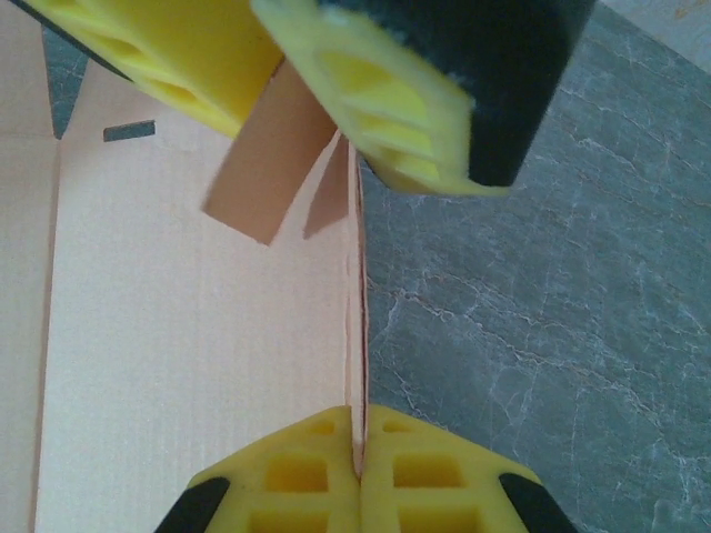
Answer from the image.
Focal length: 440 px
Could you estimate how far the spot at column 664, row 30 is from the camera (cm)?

33.4 centimetres

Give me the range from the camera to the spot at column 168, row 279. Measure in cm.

13.3 centimetres

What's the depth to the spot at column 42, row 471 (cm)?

12.6 centimetres

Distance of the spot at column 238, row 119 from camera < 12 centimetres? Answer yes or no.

Yes

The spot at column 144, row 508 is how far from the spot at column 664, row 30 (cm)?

44.3 centimetres

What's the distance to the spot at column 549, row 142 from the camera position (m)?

0.263 metres

